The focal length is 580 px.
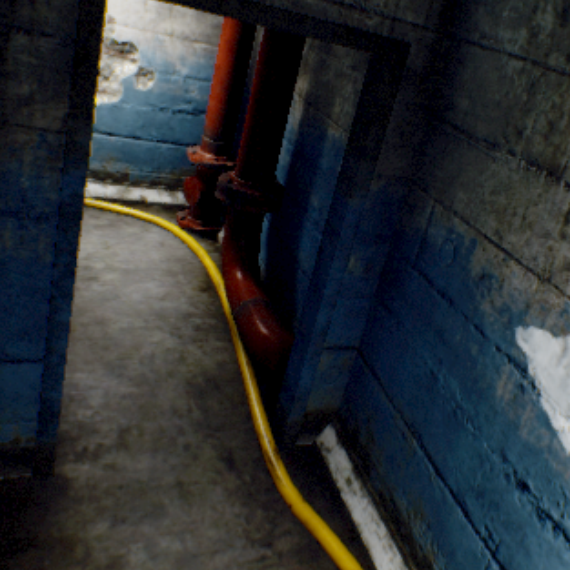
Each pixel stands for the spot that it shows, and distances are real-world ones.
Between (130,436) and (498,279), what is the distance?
6.72 feet

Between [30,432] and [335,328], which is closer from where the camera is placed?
[30,432]

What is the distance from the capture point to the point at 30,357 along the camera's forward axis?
2572mm

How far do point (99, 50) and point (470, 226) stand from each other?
1.52 m

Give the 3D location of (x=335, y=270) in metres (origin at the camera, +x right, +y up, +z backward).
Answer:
(0.26, 0.08, -2.78)

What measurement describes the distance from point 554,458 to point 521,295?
0.54 meters

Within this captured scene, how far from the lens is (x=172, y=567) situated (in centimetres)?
261

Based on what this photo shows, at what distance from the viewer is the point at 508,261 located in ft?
6.78

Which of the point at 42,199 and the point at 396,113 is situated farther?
the point at 396,113

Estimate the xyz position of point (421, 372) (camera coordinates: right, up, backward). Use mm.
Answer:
(616, -377, -2577)

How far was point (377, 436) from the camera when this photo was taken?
2916mm

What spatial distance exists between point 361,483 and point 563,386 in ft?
4.70

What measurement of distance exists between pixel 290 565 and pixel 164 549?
540 mm

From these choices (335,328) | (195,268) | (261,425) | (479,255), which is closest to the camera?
(479,255)

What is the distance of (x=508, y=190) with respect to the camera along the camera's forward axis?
2065mm

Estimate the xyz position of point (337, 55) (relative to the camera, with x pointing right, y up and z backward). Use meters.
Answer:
(0.33, 1.42, -3.44)

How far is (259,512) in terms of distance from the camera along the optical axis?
2.92 meters

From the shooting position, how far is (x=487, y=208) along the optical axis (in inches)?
85.7

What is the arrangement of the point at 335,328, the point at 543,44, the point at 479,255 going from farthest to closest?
1. the point at 335,328
2. the point at 479,255
3. the point at 543,44

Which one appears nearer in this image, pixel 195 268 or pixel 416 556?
pixel 416 556

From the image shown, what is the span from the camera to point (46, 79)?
2.03 meters

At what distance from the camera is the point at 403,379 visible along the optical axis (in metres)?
2.71

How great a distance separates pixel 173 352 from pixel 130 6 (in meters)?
3.06
